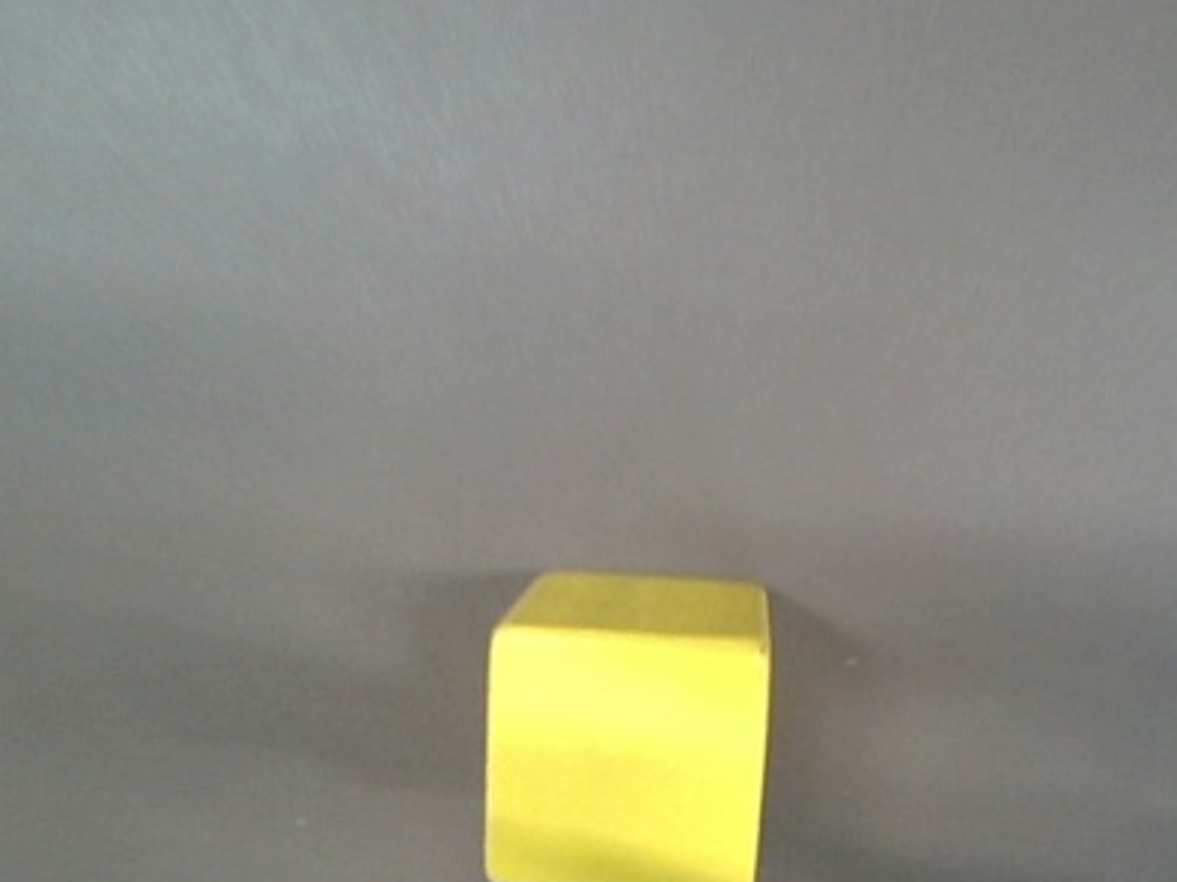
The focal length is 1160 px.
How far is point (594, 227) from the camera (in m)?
0.24
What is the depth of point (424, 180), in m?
0.24
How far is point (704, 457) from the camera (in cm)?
24.4
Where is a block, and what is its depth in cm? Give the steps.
Position in the image: (630, 731)
Endpoints: (488, 724), (770, 745)
Size in pixels = sqrt((770 - 488)^2 + (745 - 724)^2) = 283 px
True size ≈ 5.0 cm
Depth = focal length * true size / size in pixels = 1160 * 5.0 / 283 = 20.5 cm
